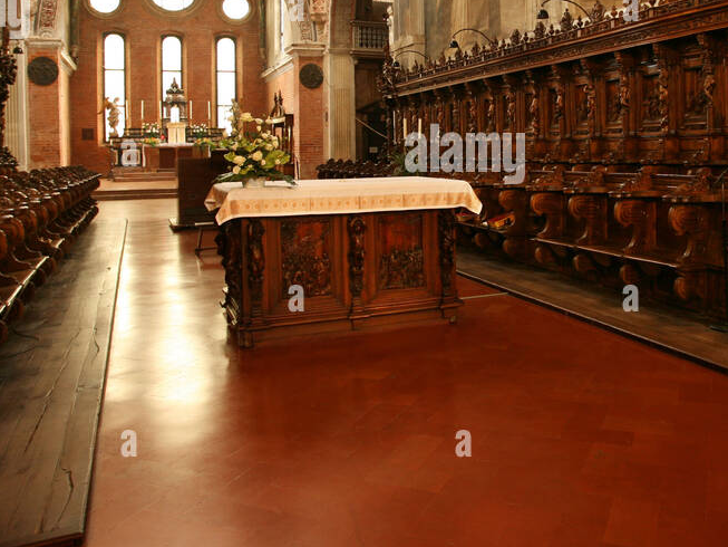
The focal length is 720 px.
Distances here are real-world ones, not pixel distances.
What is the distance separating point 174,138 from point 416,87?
536 inches

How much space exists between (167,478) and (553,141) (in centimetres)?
705

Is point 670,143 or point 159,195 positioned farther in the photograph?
point 159,195

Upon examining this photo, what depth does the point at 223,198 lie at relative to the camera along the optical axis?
558 cm

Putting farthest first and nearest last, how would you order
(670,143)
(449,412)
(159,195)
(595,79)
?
(159,195) > (595,79) > (670,143) > (449,412)

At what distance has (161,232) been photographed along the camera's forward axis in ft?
41.2

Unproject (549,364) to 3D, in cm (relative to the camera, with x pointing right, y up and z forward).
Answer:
(114, -55, 432)

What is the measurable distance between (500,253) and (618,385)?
467 cm

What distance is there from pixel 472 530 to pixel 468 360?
2094 mm

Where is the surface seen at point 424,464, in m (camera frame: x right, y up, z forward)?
(0.26, -0.78, 3.04)

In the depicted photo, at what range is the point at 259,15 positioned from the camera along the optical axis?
29.6m

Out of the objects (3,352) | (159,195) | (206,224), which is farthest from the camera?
(159,195)

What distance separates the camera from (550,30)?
887cm

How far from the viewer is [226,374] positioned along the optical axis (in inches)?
178

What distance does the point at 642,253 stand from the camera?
5.75 metres

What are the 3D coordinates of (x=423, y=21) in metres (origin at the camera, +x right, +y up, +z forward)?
(1.24, 5.24, 14.52)

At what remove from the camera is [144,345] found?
529 centimetres

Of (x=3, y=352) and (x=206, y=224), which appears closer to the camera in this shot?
(x=3, y=352)

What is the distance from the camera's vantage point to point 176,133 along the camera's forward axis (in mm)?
24727

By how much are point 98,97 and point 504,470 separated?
28904 mm

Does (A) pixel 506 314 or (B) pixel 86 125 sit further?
(B) pixel 86 125

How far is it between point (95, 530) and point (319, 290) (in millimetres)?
2899

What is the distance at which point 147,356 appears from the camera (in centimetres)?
501
